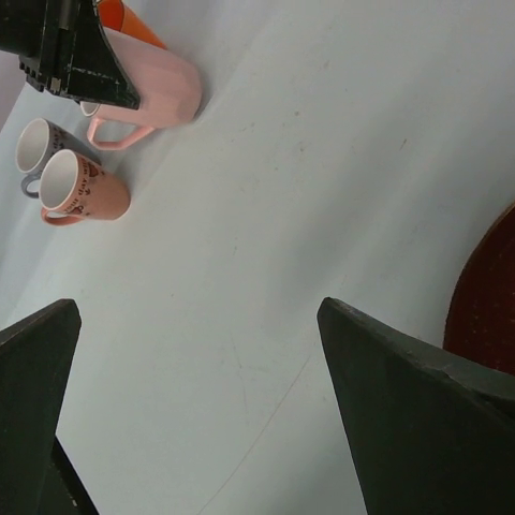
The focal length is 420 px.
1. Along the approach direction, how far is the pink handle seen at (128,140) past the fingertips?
Ignoring sideways offset, the pink handle seen at (128,140) is ahead of the fingertips along the tool axis by 35.1 centimeters.
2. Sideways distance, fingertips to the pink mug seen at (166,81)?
Laterally, the pink mug seen at (166,81) lies away from the gripper tips by 3.2 centimeters left.
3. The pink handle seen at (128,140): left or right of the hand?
With respect to the fingers, the pink handle seen at (128,140) is located on the left.
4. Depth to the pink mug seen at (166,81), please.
Relative to the camera, the pink mug seen at (166,81) sits at a depth of 40.9 centimeters.
